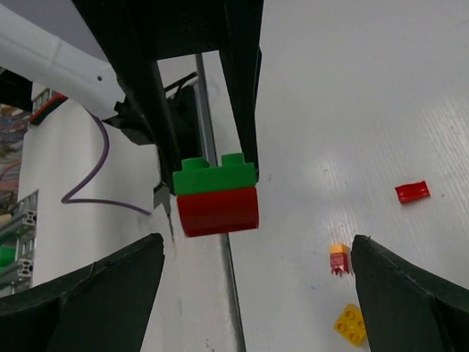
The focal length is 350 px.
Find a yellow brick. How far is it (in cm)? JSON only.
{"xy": [349, 325], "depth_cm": 37.1}
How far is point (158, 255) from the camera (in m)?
0.15
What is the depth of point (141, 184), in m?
0.65
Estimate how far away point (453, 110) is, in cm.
39.2
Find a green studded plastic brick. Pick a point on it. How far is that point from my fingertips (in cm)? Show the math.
Where the fingertips would meet: at (256, 242), depth ≈ 14.9 cm
Green studded plastic brick: at (196, 178), depth ≈ 13.4 cm
Ahead = object depth - fingertip depth = 13.4 - 14.9 = -1.5 cm
Right of the fingertips ≈ -2.2 cm
Down from the fingertips ≈ -2.6 cm
Straight-line distance = √(ahead² + right² + down²) = √((-1.5)² + (-2.2)² + (-2.6)²) = 3.7 cm
